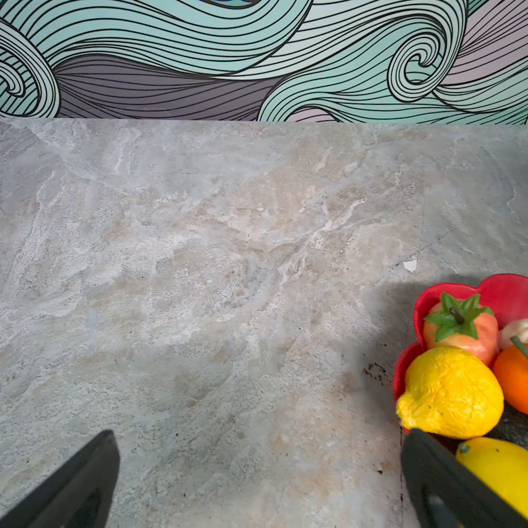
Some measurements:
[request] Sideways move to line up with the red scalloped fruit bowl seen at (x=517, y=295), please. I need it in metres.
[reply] right by 0.241
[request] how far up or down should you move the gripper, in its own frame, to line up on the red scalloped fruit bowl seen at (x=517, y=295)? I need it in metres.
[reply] down by 0.058
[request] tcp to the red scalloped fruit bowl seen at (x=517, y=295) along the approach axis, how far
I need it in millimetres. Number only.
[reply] 175
